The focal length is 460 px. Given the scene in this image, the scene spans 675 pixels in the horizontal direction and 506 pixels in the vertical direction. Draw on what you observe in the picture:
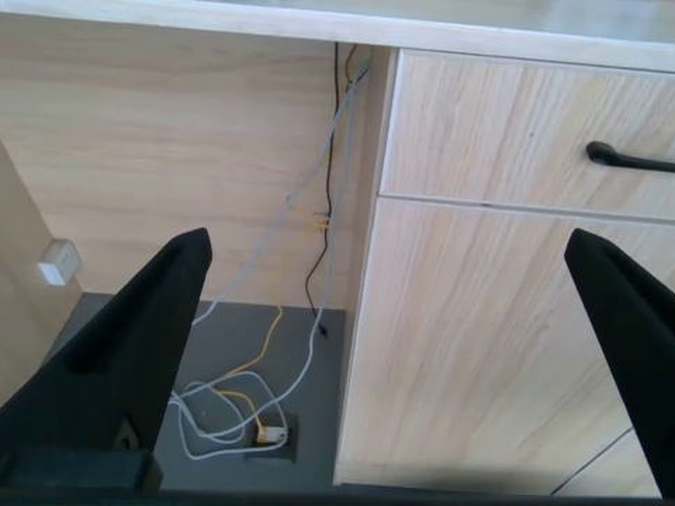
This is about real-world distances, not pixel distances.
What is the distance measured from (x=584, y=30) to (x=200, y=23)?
250 mm

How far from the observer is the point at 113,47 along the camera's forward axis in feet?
2.491

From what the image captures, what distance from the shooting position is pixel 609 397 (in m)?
0.588

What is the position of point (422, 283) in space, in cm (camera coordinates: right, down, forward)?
(8.4, 3.1, 45.4)

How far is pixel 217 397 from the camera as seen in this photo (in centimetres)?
102.8

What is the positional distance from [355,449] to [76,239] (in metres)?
0.783

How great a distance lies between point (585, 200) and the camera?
14.62 inches

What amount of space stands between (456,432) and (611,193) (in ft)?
1.482

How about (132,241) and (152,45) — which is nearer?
(152,45)

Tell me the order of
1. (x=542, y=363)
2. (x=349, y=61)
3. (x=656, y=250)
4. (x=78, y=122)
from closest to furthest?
(x=656, y=250)
(x=542, y=363)
(x=349, y=61)
(x=78, y=122)

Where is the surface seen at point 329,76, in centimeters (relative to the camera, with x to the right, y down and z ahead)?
(-1.2, -28.6, 76.5)

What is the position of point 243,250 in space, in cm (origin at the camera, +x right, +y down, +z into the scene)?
(-21.2, -0.2, 107.4)

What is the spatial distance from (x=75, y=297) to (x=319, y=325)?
60.0 centimetres

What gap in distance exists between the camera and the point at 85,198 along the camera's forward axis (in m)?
0.990

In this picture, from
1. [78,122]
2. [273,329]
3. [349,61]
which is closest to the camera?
[349,61]

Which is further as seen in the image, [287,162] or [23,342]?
[23,342]

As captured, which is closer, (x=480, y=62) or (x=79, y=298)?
(x=480, y=62)

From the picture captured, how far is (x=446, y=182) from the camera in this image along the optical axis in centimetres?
36.7

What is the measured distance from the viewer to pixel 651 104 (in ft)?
1.022

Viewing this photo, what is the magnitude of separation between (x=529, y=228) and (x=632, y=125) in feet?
0.360

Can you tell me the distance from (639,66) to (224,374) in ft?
3.205

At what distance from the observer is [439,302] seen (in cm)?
47.2

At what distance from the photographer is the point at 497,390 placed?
58.9 centimetres
